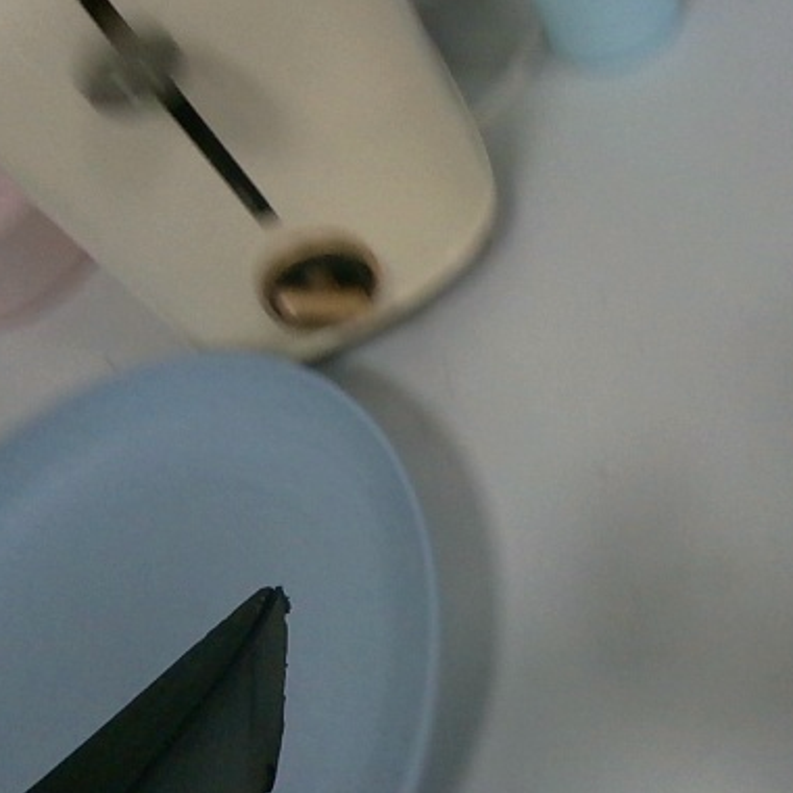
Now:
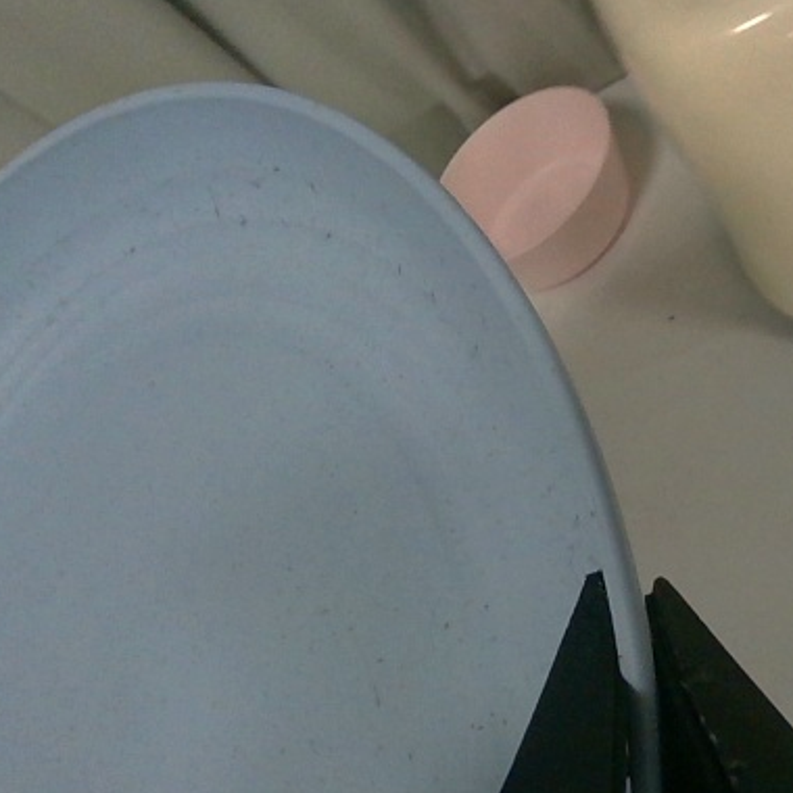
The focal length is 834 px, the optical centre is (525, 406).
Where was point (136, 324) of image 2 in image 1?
out of view
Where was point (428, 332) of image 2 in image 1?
out of view
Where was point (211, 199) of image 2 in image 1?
out of view
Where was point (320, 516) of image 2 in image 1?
out of view
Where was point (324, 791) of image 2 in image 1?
out of view
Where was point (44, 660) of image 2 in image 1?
out of view
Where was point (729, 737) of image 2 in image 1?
on the gripper
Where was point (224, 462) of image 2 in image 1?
out of view
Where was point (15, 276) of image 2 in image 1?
out of view
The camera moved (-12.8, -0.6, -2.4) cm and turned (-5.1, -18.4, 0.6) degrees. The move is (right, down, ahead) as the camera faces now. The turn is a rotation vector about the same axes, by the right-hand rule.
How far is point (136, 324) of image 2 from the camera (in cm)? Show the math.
Same point in image 1: out of view, so can't triangulate
Estimated depth ≈ 16.9 cm
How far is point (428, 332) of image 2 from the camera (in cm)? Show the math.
Same point in image 1: out of view, so can't triangulate
Estimated depth ≈ 12.8 cm
